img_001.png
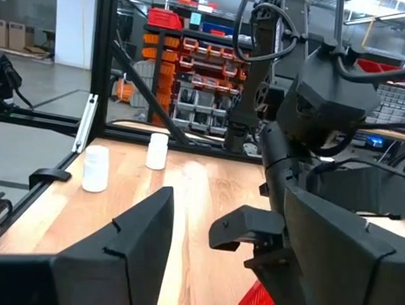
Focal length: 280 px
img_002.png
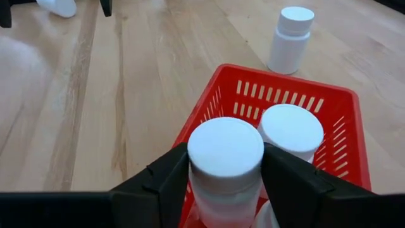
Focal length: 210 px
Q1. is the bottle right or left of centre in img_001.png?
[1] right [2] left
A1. [2]

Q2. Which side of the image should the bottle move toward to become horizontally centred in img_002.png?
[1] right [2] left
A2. [2]

